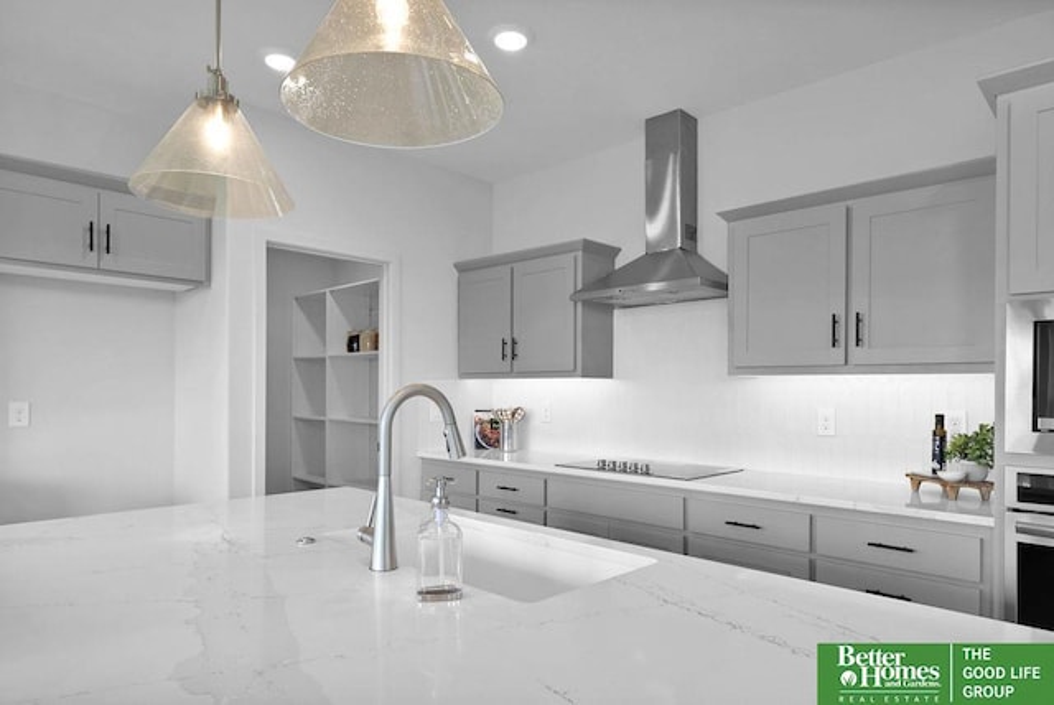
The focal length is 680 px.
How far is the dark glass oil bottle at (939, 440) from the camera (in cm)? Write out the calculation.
Opposite edges: (939, 413), (937, 473)
Actual size ≈ 23.3 cm
Apparent size = sqrt((939 - 937)^2 + (473 - 413)^2) = 60 px
Depth = focal length * actual size / apparent size = 680 * 23.3 / 60 = 264.1 cm
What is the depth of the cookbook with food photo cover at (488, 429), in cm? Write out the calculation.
Opposite edges: (486, 409), (486, 450)
Actual size ≈ 26.2 cm
Apparent size = 450 - 409 = 41 px
Depth = focal length * actual size / apparent size = 680 * 26.2 / 41 = 434.5 cm
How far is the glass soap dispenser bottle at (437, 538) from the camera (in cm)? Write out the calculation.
Opposite edges: (440, 477), (439, 601)
Actual size ≈ 23.3 cm
Apparent size = sqrt((440 - 439)^2 + (601 - 477)^2) = 124 px
Depth = focal length * actual size / apparent size = 680 * 23.3 / 124 = 127.8 cm
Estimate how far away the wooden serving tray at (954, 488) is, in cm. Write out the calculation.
Opposite edges: (905, 476), (994, 486)
Actual size ≈ 32.3 cm
Apparent size = sqrt((994 - 905)^2 + (486 - 476)^2) = 90 px
Depth = focal length * actual size / apparent size = 680 * 32.3 / 90 = 244.0 cm
